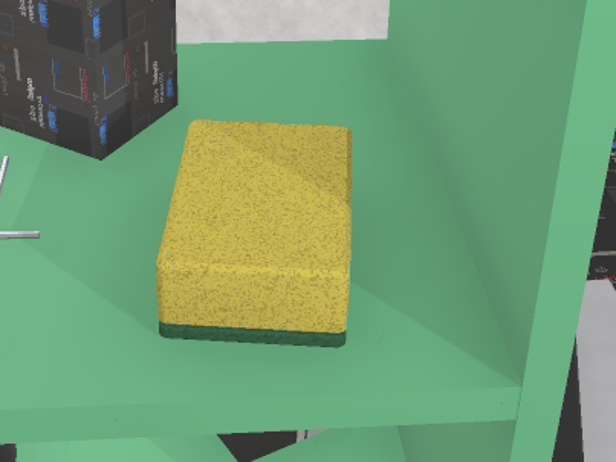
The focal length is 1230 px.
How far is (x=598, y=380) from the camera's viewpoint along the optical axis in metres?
0.763

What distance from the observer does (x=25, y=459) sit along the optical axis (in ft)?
2.184

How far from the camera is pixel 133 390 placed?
1.437 ft

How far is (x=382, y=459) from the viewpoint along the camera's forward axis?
67.7 cm

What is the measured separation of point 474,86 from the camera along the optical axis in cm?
49.6

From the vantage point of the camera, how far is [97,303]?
0.478m

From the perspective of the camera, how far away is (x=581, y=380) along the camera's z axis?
76.2 cm

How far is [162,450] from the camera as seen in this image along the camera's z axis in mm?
676

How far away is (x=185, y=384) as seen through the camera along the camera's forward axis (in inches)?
17.39
